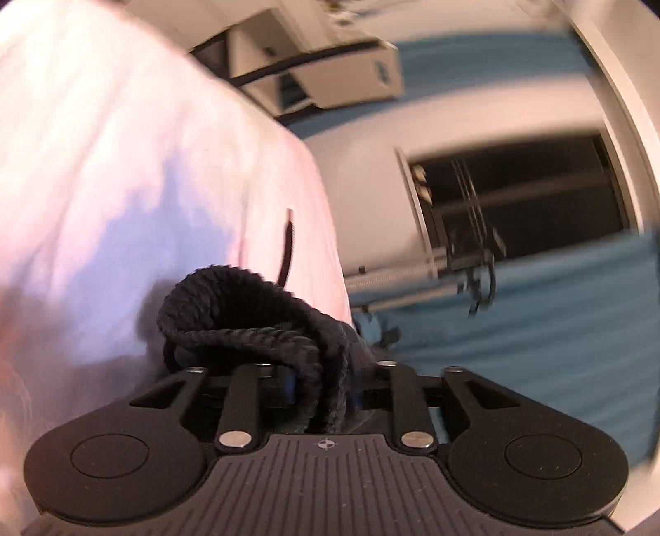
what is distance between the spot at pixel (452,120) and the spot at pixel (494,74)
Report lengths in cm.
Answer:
39.8
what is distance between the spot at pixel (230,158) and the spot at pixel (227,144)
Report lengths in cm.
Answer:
1.9
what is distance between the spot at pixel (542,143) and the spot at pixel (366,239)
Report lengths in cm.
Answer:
124.0
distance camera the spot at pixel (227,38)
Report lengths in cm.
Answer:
85.4
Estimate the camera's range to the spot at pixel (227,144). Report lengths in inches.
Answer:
12.5
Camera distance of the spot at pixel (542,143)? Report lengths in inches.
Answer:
54.1
